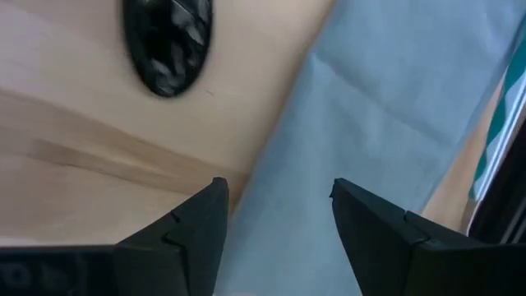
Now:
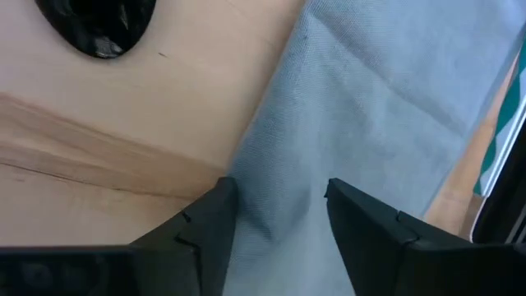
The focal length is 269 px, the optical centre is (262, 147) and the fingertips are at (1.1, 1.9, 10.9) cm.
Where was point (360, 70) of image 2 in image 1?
[357, 96]
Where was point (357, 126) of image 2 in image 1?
[356, 140]
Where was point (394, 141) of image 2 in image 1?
[388, 151]
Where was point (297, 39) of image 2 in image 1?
[305, 74]
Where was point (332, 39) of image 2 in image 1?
[333, 74]
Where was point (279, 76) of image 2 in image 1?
[290, 103]
